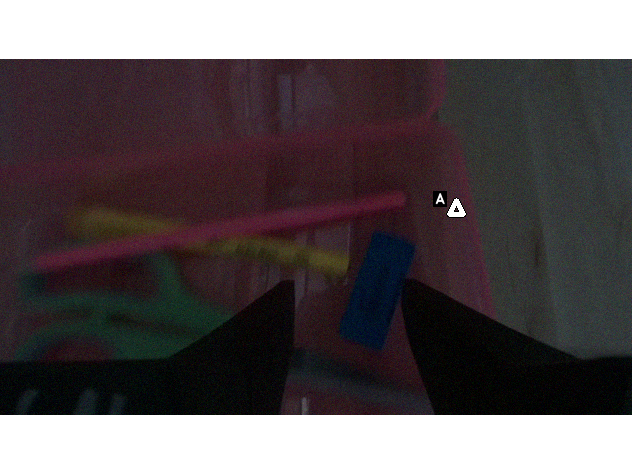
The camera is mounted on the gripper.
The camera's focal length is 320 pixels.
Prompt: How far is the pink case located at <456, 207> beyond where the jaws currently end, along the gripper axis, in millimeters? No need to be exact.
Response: 46 millimeters.

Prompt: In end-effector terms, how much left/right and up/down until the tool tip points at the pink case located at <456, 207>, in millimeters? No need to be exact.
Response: 51 millimeters right, 17 millimeters up.

